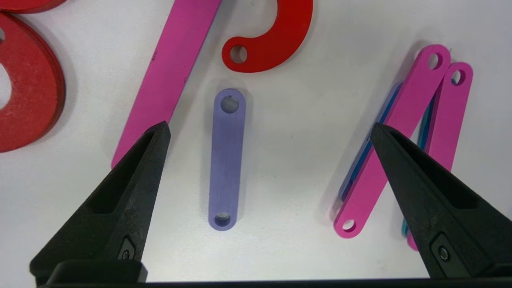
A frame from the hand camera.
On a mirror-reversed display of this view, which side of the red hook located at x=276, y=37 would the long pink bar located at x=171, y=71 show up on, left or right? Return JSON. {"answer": "right"}
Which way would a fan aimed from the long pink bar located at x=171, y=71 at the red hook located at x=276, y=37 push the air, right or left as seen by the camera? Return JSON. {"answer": "right"}
